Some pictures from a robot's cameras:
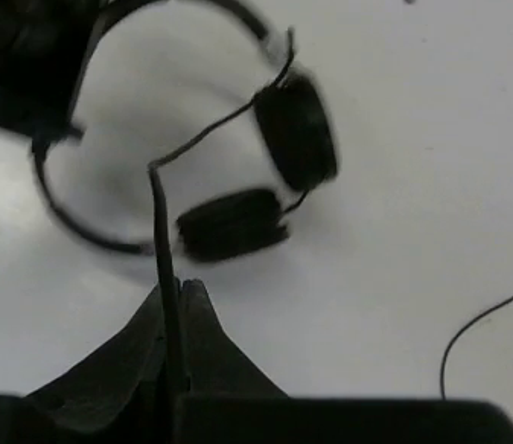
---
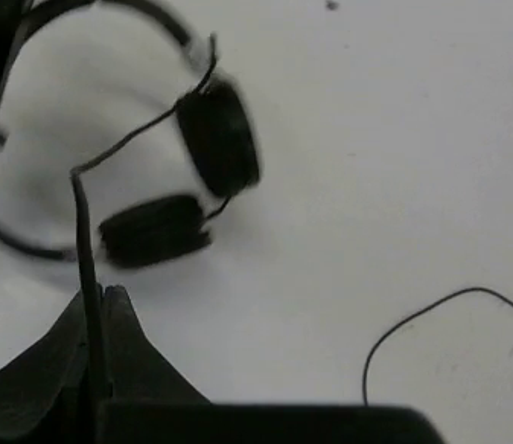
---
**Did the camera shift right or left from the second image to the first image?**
left

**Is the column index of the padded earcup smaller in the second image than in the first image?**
yes

